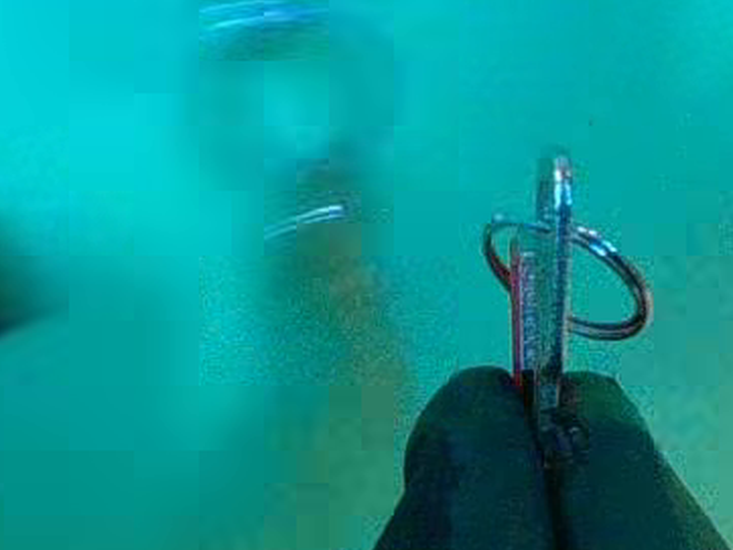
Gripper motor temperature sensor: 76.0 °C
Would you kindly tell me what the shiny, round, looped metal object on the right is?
A metal ring, like a key ring

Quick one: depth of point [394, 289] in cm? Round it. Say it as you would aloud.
Thirteen centimetres.

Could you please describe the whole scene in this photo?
Two dark gripper fingertips at the lower right pinch a thin, flat piece seen edge-on, with a shiny metal ring looped through it. The background is a plain blue-green surface, with a blurry, shadowy shape and some bright glints at the upper left. The picture is grainy and rather blurred in places.

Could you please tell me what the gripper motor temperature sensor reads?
76.0 °C

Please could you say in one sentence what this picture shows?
A gripper with dark fingertips holds a thin, flat item with a metal ring through it against a blue-green background.

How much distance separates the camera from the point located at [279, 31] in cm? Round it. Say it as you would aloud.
Eleven centimetres.

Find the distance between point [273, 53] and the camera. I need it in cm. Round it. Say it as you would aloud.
Eleven centimetres.

